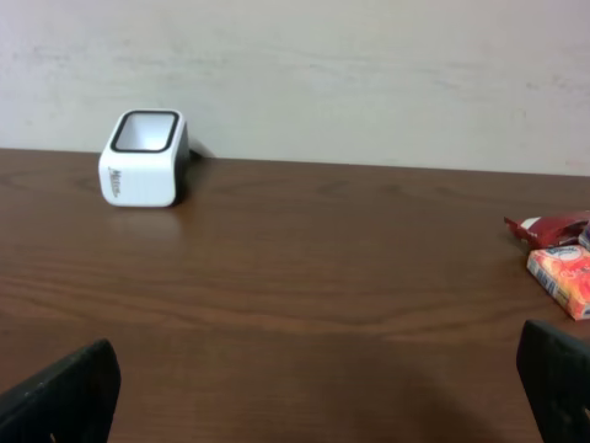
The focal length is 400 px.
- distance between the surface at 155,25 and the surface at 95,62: 10.6 cm
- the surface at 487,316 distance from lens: 34.1 cm
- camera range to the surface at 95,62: 56.1 cm
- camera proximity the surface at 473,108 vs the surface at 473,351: the surface at 473,351
